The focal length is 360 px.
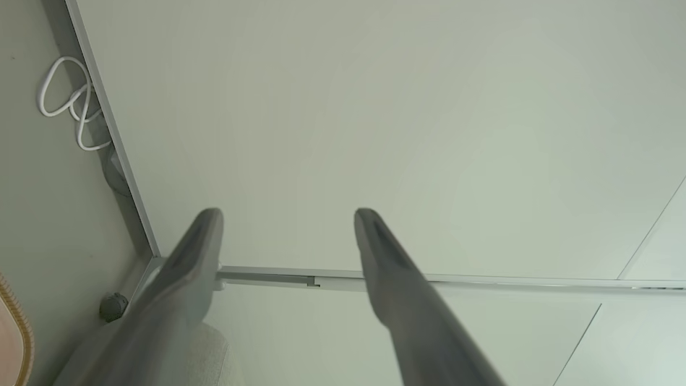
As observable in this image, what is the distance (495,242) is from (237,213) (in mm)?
611

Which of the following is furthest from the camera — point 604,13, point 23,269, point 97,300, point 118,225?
point 118,225

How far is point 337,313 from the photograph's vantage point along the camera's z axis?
3.323 feet

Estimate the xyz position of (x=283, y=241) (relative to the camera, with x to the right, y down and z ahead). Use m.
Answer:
(-0.148, 0.120, 0.871)

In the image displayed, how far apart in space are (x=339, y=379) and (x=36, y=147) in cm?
108.5

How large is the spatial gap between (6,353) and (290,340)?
80.2 cm

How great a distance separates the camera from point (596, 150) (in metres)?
0.74

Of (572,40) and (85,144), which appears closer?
(572,40)

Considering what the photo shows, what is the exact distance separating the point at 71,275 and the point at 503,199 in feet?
3.04

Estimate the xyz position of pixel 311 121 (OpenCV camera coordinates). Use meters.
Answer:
(-0.061, -0.141, 0.698)

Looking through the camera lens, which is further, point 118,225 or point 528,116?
point 118,225

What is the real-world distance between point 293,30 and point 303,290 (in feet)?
2.17

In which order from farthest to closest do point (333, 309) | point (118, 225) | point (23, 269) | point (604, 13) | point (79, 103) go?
point (333, 309) > point (118, 225) > point (79, 103) > point (604, 13) > point (23, 269)

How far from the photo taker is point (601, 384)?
112.4cm

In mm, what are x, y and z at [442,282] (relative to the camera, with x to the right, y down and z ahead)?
(257, 232, 947)

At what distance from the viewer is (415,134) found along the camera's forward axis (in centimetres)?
71.9

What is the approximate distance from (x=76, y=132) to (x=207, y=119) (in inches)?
11.20

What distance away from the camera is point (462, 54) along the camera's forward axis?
2.085ft

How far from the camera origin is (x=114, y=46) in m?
0.60

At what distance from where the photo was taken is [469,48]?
0.63 meters

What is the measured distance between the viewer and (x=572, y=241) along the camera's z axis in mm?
867

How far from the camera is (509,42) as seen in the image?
62.6 centimetres

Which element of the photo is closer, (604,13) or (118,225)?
(604,13)
